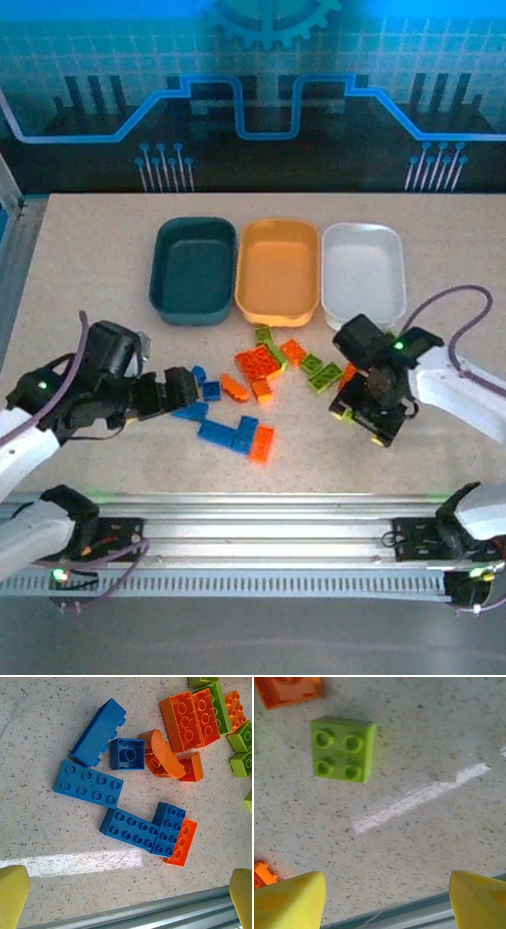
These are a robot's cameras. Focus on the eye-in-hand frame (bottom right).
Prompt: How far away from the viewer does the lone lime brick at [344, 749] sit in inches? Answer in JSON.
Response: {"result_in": 4.4}

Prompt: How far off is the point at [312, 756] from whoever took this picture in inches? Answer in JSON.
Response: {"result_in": 4.5}

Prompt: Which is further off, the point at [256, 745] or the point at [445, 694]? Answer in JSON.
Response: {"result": "point at [256, 745]"}

